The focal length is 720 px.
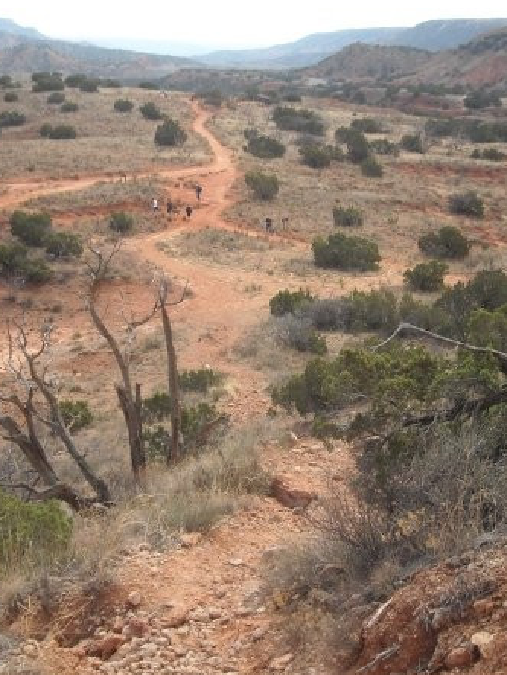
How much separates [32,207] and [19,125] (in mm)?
18466

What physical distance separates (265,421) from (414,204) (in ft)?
69.5

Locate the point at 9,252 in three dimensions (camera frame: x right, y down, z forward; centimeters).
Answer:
(-667, -233, 1956)

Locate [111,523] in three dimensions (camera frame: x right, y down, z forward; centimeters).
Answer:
(-109, 143, 550)

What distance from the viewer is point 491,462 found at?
15.7ft

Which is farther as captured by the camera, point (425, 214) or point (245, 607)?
point (425, 214)

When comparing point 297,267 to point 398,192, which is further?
point 398,192

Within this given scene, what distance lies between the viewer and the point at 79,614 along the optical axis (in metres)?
4.45

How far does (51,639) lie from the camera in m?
4.09

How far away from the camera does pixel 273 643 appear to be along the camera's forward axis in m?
4.08

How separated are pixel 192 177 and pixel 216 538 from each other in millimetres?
26402

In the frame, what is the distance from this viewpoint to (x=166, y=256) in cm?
2178

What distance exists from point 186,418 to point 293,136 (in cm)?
3449

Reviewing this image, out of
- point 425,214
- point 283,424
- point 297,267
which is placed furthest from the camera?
point 425,214

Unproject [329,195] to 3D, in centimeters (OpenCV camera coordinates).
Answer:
(309, -574, 2907)

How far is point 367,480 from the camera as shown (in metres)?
5.45

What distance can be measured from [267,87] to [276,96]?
67.8 feet

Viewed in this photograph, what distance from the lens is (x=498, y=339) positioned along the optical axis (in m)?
7.07

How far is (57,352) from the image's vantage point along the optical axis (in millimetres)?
16125

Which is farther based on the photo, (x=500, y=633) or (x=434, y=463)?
(x=434, y=463)

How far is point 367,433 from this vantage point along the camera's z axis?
659 centimetres

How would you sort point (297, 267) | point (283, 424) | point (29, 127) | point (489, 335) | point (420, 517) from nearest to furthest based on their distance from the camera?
point (420, 517) → point (489, 335) → point (283, 424) → point (297, 267) → point (29, 127)

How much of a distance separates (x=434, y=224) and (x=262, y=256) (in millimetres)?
7777
